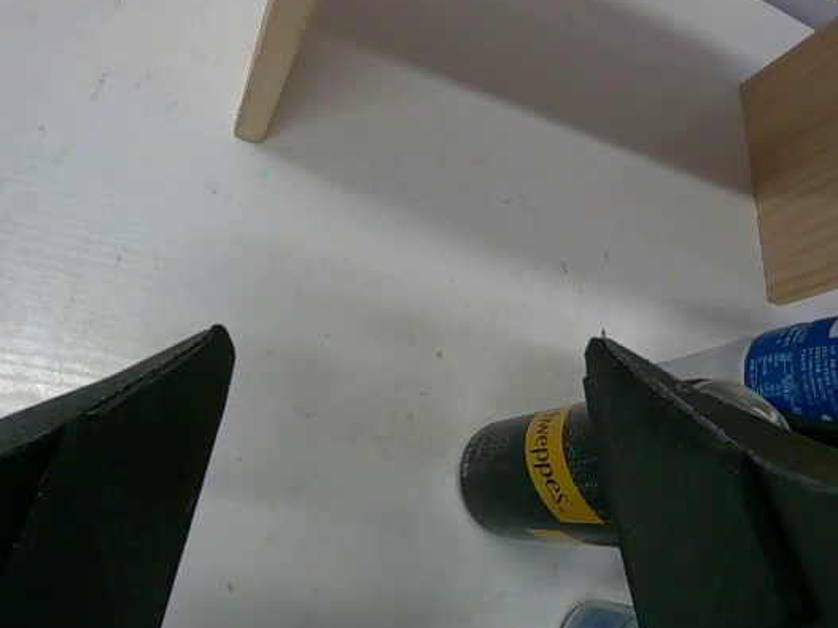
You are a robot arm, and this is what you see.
forward reach from the gripper tips to the dark can at pixel (x=530, y=476) = 1.6 cm
L/R offset from the gripper to the dark can at pixel (x=530, y=476) = right by 4.6 cm
